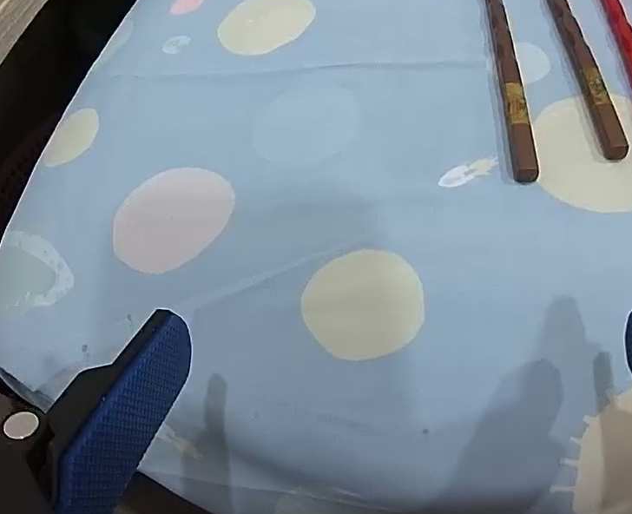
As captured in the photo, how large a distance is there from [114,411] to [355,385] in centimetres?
7.2

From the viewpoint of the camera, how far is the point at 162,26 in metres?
0.255

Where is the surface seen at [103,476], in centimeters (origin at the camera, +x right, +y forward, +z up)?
(-3.8, 8.3, -3.9)

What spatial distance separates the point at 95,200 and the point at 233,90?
7.4cm

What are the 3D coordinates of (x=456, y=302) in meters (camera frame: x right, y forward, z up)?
(0.039, 0.147, -0.013)

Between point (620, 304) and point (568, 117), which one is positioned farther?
point (568, 117)

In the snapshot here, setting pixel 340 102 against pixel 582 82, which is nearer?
pixel 582 82

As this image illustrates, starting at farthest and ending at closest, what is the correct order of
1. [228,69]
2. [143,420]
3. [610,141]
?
[228,69], [610,141], [143,420]

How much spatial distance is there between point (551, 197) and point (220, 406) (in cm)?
11.9

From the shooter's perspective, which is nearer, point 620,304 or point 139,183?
point 620,304

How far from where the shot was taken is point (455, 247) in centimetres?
15.5

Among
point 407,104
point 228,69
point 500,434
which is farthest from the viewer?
point 228,69

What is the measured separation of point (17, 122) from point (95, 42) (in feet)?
0.449

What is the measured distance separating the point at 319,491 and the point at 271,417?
2.5 cm

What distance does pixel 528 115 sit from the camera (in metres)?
0.165

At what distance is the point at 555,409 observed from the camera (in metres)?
0.126

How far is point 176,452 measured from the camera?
154 millimetres

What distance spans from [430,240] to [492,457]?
0.220ft

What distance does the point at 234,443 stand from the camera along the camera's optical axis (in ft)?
0.485

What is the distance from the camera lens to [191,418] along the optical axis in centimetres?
15.3

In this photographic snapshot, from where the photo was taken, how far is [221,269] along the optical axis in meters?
0.173

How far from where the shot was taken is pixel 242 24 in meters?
0.236

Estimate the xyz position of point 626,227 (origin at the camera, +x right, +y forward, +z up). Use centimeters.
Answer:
(9.2, 14.0, 0.6)
